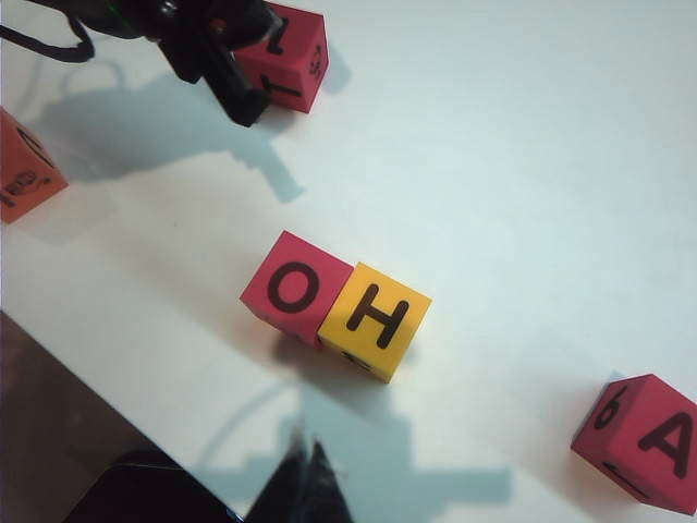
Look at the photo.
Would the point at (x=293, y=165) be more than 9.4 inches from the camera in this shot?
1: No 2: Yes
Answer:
2
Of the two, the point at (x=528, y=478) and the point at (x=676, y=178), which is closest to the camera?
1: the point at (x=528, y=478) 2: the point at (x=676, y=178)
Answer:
1
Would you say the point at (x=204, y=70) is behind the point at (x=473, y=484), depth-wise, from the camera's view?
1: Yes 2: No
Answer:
2
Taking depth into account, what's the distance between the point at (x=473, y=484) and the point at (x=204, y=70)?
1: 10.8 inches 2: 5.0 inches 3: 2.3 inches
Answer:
1
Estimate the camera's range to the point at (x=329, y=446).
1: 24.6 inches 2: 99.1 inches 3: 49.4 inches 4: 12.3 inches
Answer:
4
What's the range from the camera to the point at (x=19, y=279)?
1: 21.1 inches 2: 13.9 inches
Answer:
2
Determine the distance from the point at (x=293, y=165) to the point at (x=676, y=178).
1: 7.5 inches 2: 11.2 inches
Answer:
2
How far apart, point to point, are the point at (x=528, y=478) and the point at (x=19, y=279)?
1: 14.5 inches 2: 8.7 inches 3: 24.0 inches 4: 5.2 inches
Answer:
1
